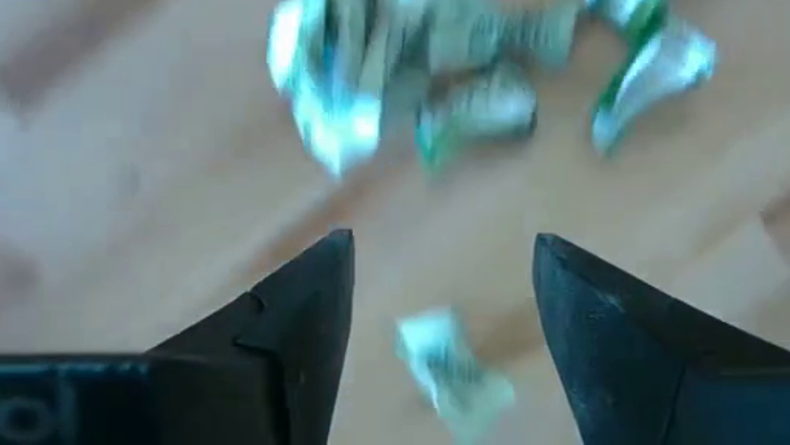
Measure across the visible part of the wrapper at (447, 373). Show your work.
True size ~ 2.8 cm
Opposite edges: (422, 391), (474, 355)
Size in pixels = sqrt((474 - 422)**2 + (391 - 355)**2) = 63 px
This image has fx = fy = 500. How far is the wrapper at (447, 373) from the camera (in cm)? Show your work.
Distance from the camera = focal length * true size / size in pixels = 500 * 2.8 / 63 = 22.2 cm
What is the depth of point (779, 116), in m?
0.214
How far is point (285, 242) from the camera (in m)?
0.196
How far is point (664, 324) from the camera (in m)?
0.067
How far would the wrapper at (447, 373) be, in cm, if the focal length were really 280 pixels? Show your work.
Distance from the camera = focal length * true size / size in pixels = 280 * 2.8 / 63 = 12.4 cm
